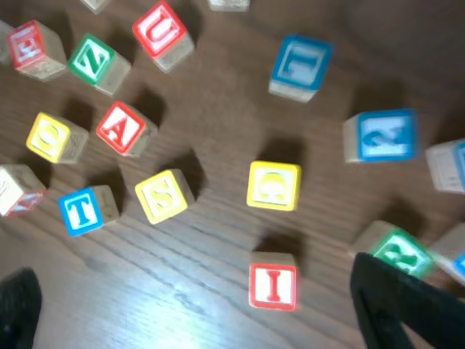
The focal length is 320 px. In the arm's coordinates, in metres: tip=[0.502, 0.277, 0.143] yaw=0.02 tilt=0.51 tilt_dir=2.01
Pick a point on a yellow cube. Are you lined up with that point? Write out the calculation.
Yellow cube: at (274, 176)
Going straight down, the gripper lands at: (231, 227)
Gap right in the image ≈ 0.031 m
Gap up in the image ≈ 0.037 m
Image right, in the arm's axes = (cos(yaw), sin(yaw)) = (cos(0.02), sin(0.02)) = (1.000, 0.020)
Image up, in the arm's axes = (-sin(yaw), cos(yaw)) = (-0.020, 1.000)
Move = gap right × image right + gap up × image up = 0.031 × (1.000, 0.020) + 0.037 × (-0.020, 1.000) = (0.030, 0.038) m
New position = tip + move = (0.502, 0.277) + (0.030, 0.038) = (0.532, 0.315) m
Distance to move = √(0.030² + 0.038²) = 0.048 m
Lined up (within 0.02 m)? 0.048 ≥ 0.02, so no
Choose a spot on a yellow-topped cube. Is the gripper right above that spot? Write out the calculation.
Yellow-topped cube: at (56, 141)
Going straight down, the gripper lands at: (231, 227)
Gap right in the image ≈ -0.129 m
Gap up in the image ≈ 0.065 m
Image right, in the arm's axes = (cos(yaw), sin(yaw)) = (cos(0.02), sin(0.02)) = (1.000, 0.020)
Image up, in the arm's axes = (-sin(yaw), cos(yaw)) = (-0.020, 1.000)
Move = gap right × image right + gap up × image up = -0.129 × (1.000, 0.020) + 0.065 × (-0.020, 1.000) = (-0.130, 0.062) m
New position = tip + move = (0.502, 0.277) + (-0.130, 0.062) = (0.372, 0.339) m
Distance to move = √((-0.130)² + 0.062²) = 0.144 m
Lined up (within 0.02 m)? 0.144 ≥ 0.02, so no
